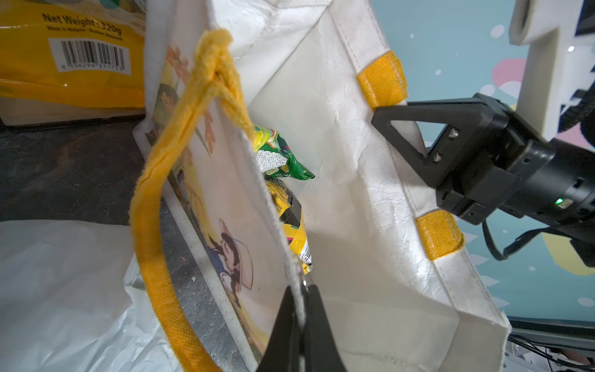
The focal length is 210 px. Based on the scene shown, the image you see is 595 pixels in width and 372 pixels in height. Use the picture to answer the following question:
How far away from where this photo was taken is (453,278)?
19.2cm

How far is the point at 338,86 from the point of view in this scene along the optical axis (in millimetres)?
189

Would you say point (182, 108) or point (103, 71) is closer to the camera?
point (182, 108)

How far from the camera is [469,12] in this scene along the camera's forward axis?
386 mm

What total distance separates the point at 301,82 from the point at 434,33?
1.320 ft

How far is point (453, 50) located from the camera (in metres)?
0.417

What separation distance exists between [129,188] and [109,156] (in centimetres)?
3.8

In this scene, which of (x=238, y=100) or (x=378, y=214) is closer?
(x=238, y=100)

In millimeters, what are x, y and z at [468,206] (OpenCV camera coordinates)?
(120, 18, 149)

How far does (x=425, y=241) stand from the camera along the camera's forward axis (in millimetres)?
196

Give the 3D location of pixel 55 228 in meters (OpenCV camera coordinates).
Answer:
(-0.164, 0.031, 0.138)

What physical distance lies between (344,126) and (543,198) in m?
0.149

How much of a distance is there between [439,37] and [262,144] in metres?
0.459

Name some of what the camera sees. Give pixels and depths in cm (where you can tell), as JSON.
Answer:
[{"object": "yellow package", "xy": [64, 64], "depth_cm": 15.3}, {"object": "mustard handle", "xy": [151, 225]}]

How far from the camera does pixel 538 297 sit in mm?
482

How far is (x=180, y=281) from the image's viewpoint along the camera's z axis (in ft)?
0.756

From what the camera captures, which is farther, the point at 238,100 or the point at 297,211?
the point at 297,211

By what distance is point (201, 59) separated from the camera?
0.067m
